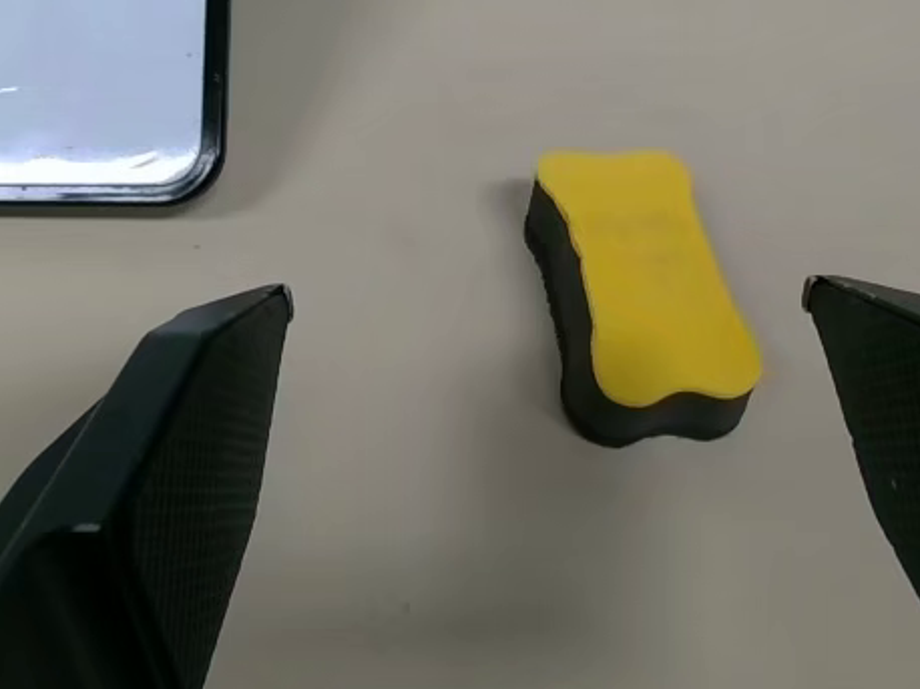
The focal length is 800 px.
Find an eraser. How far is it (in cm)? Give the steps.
Position in the image: (645, 292)
Endpoints: (550, 315), (724, 275)
Apparent span = sqrt((724 - 550)^2 + (315 - 275)^2) = 179 px
True span: about 3.7 cm
Distance = focal length * true span / apparent span = 800 * 3.7 / 179 = 16.5 cm
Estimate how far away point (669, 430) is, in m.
0.159
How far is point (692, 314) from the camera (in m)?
0.159
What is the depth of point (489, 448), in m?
0.160
